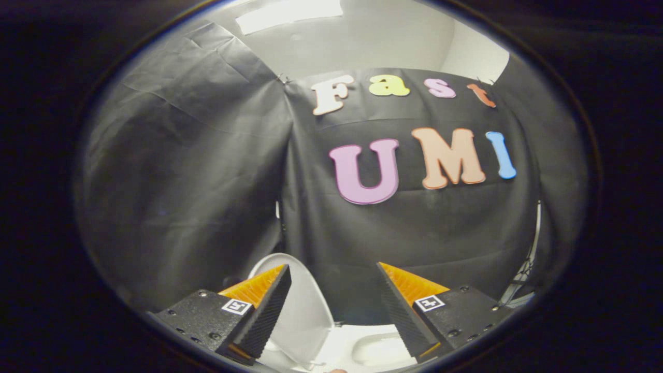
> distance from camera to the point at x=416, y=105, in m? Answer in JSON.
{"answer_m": 0.754}
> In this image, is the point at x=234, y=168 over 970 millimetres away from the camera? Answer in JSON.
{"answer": false}
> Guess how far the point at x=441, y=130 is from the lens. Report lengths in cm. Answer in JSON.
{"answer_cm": 67.9}
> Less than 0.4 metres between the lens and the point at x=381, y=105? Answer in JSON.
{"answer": false}
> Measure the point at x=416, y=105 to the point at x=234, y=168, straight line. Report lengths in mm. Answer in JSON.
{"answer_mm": 970}
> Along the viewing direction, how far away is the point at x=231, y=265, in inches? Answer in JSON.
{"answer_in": 15.3}
